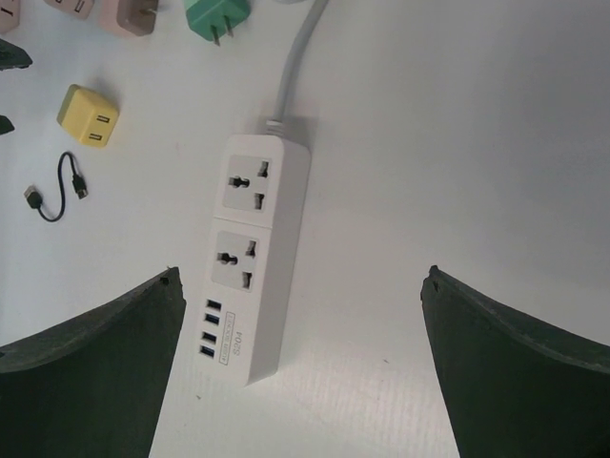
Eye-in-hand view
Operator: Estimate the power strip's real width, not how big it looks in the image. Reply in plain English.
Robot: My estimate is 5.6 cm.
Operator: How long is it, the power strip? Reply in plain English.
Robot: 15.5 cm or so.
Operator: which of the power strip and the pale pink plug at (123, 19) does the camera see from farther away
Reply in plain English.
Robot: the pale pink plug
